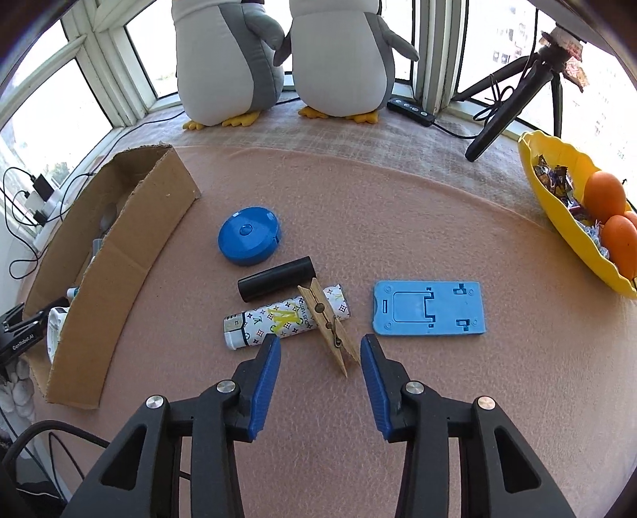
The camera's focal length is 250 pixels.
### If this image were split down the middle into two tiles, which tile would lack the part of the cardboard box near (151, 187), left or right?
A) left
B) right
B

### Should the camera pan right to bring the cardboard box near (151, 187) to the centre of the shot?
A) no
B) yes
A

